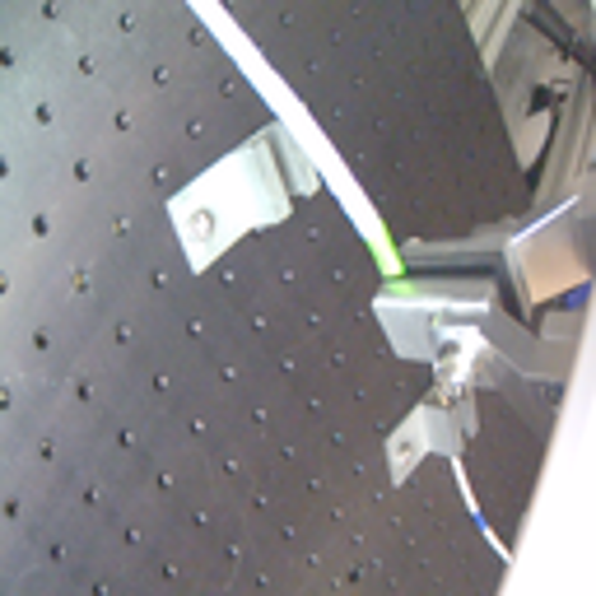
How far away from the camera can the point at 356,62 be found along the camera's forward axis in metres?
0.278

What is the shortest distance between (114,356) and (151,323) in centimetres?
2.0

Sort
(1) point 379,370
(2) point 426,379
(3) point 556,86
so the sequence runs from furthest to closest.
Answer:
(3) point 556,86 > (2) point 426,379 > (1) point 379,370

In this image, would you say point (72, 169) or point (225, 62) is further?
point (225, 62)

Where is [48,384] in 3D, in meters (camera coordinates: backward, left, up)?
(-0.182, 0.100, -0.027)

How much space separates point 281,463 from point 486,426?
0.675 ft

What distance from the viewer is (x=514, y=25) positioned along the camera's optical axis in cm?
66.4

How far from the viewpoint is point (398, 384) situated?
0.309m

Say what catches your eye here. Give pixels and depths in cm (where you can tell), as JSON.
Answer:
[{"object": "cable", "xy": [304, 128]}, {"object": "clip", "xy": [239, 193], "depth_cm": 23.0}, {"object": "green band", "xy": [388, 258]}]

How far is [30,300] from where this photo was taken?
0.580 ft

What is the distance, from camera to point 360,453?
287mm

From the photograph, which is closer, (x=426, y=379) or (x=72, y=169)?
(x=72, y=169)

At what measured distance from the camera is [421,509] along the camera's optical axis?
32.6 centimetres

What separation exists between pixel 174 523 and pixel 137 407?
47 mm

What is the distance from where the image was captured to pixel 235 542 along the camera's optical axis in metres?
0.236

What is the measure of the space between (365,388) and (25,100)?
0.215m

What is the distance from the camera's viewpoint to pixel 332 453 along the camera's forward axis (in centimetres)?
27.3

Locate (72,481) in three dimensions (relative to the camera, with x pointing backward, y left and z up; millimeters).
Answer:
(-187, 93, -59)
